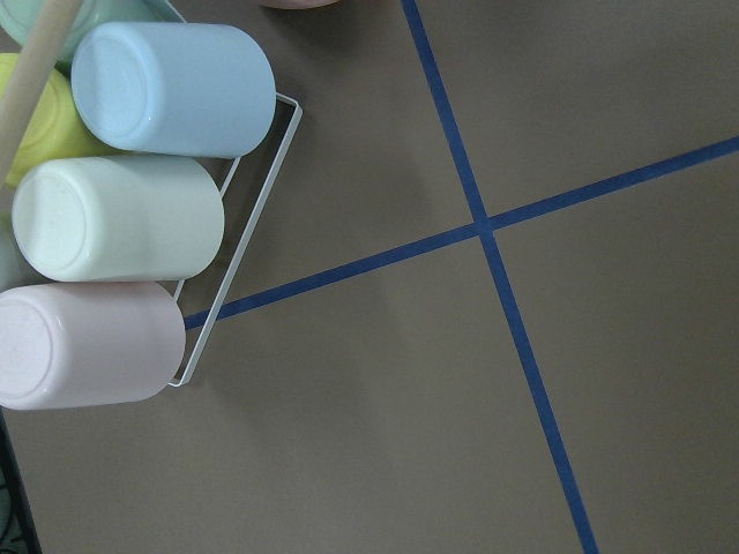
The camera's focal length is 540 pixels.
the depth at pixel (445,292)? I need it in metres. The camera is 0.387 meters from pixel (445,292).
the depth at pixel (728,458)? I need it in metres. The camera is 0.363 meters from pixel (728,458).
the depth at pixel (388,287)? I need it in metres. The camera is 0.391 meters from pixel (388,287).
